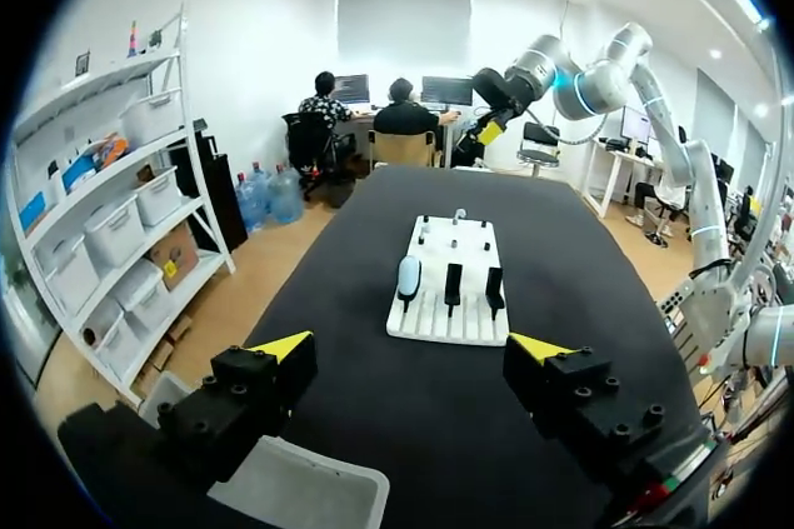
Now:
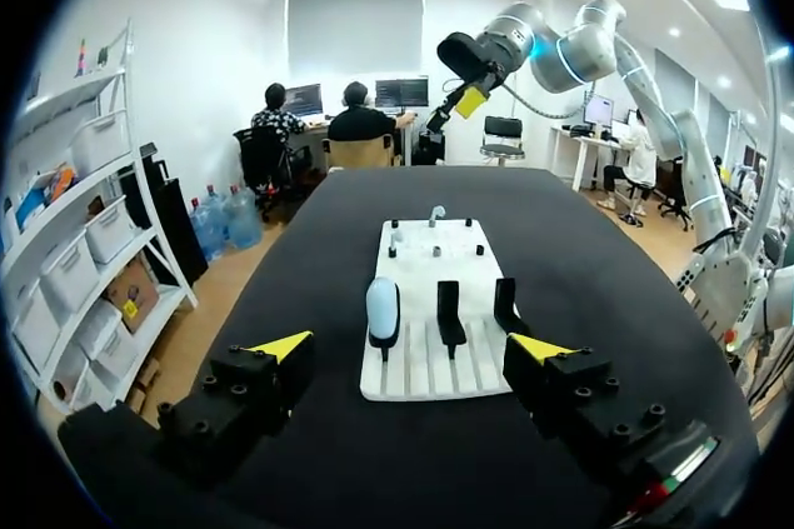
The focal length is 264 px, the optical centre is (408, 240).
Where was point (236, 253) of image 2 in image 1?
[277, 227]
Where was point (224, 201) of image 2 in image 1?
[269, 179]
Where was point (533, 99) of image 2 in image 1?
hidden
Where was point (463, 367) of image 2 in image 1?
[456, 322]
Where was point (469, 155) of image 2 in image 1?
[507, 157]
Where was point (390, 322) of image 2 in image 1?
[412, 285]
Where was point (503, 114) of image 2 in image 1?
[543, 121]
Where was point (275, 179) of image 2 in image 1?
[320, 162]
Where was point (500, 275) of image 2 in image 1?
[496, 266]
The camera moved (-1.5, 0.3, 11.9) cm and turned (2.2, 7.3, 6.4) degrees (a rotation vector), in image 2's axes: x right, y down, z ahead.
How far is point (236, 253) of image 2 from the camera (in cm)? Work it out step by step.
Same point in image 1: (277, 227)
Lens distortion: too large to triangulate
Estimated depth ≈ 168.8 cm
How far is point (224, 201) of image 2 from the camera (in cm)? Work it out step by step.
Same point in image 1: (269, 179)
Lens distortion: too large to triangulate
Estimated depth ≈ 159.6 cm
